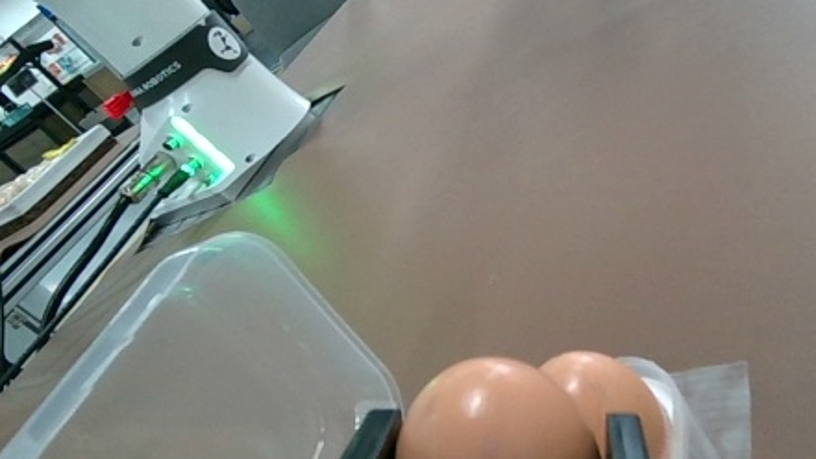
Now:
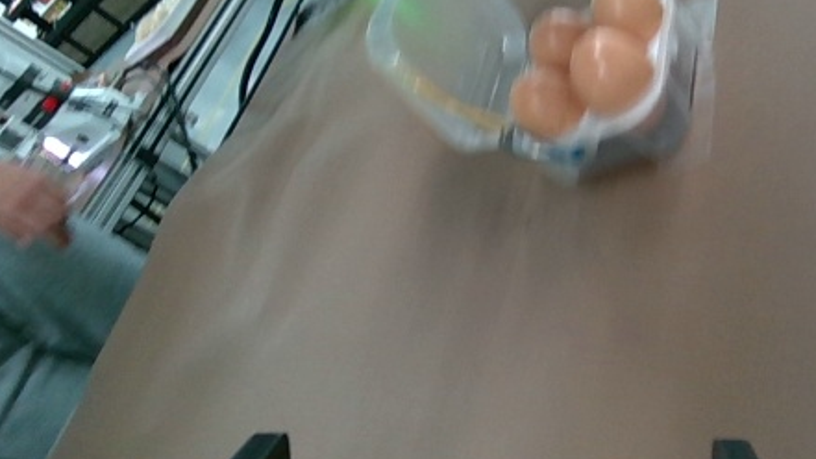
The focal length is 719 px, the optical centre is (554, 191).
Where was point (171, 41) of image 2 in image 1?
[21, 220]
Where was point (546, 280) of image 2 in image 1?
out of view
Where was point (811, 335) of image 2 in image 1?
out of view
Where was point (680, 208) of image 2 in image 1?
out of view
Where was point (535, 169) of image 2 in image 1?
out of view
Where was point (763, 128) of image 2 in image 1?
out of view
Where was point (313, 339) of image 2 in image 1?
out of view
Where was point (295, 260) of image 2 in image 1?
out of view
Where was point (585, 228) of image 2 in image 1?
out of view
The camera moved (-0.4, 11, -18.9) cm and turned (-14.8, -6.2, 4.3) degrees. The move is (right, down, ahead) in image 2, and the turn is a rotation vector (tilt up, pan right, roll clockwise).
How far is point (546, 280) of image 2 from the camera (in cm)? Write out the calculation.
Match in image 1: out of view, so can't triangulate
Depth ≈ 38.0 cm
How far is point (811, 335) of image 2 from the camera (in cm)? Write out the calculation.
Match in image 1: out of view, so can't triangulate
Depth ≈ 26.8 cm
